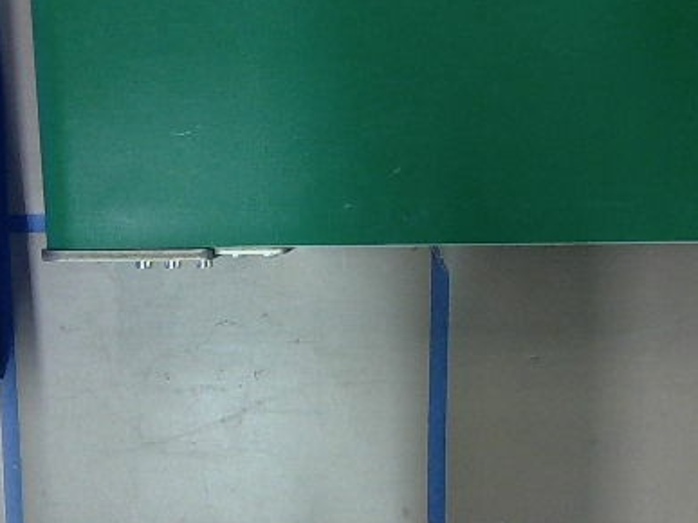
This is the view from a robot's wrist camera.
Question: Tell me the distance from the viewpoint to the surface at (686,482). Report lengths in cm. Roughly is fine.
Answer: 46 centimetres.

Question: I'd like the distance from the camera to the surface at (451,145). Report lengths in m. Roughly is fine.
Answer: 0.38 metres.

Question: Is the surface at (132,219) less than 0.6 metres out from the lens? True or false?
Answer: True.

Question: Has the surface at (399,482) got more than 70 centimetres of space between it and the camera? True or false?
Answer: False.

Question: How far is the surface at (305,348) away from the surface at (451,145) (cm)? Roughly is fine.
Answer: 15 centimetres.

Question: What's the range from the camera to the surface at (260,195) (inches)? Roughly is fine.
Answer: 15 inches.

